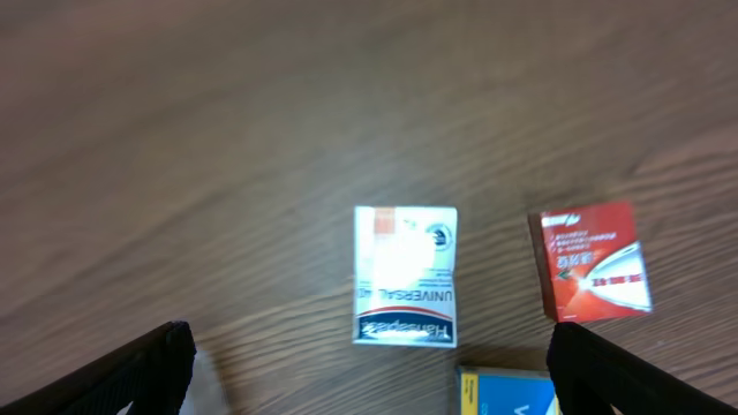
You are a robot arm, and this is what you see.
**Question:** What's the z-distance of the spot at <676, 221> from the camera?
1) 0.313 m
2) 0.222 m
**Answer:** 1

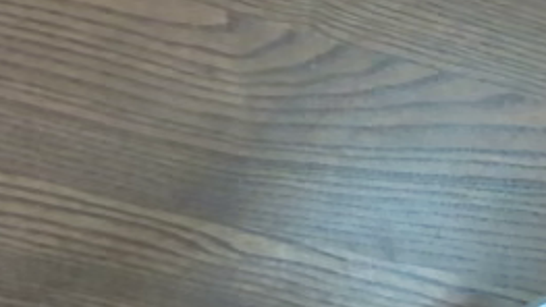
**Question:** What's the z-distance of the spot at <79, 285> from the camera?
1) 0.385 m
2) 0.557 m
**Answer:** 1

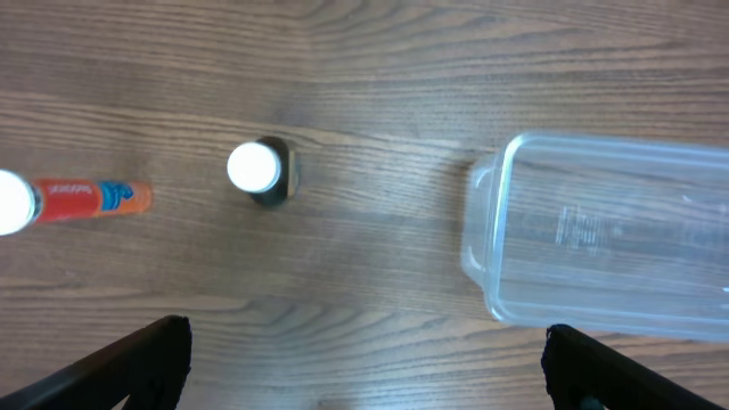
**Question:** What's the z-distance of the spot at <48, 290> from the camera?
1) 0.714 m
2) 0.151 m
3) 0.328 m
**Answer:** 3

